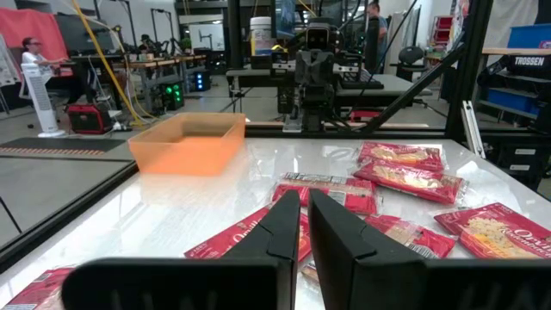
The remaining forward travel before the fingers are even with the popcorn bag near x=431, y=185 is 32 centimetres.
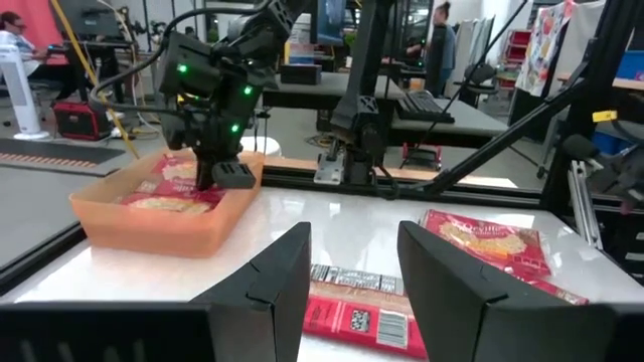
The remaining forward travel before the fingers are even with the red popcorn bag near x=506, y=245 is 29 centimetres.
